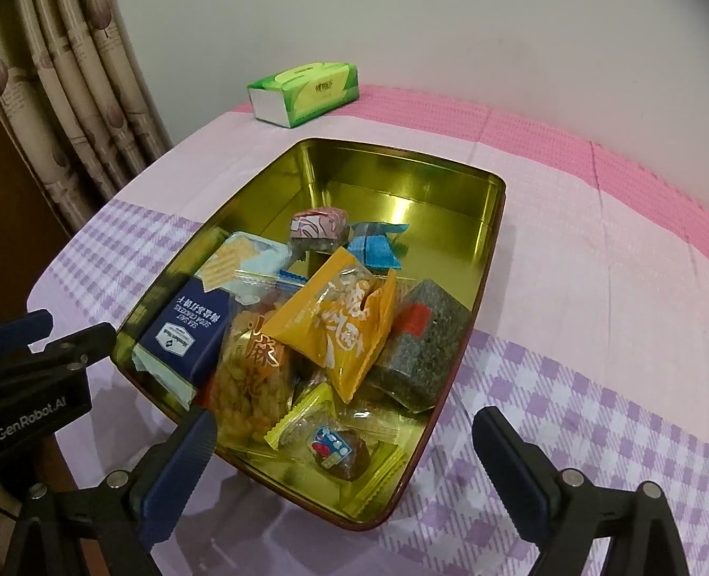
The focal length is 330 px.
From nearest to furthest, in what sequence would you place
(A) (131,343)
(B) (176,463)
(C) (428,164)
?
(B) (176,463), (A) (131,343), (C) (428,164)

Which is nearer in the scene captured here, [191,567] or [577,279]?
[191,567]

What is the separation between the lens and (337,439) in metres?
0.125

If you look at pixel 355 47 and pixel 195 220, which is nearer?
pixel 195 220

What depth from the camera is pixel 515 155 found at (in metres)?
0.295

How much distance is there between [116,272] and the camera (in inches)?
9.23

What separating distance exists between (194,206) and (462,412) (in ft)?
0.907

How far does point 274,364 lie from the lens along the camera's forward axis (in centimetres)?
13.8

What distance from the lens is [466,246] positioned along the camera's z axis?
0.213 meters

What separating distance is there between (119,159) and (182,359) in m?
0.920

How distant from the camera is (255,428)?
13.7cm

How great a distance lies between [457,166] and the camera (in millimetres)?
213

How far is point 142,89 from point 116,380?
3.119ft

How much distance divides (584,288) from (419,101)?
0.335 metres

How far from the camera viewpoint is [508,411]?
144 millimetres

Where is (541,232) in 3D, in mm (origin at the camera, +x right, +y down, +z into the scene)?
(144, -46, 220)

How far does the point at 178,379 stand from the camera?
5.79 inches

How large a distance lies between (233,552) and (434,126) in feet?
1.353

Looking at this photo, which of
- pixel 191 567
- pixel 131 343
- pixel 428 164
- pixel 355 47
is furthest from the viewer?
pixel 355 47

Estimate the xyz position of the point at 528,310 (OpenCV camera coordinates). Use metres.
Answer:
(0.107, 0.012, 0.179)

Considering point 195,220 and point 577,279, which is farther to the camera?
point 195,220

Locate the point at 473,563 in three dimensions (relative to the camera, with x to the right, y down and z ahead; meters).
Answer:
(0.055, 0.122, 0.100)

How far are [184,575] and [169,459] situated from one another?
0.366 ft
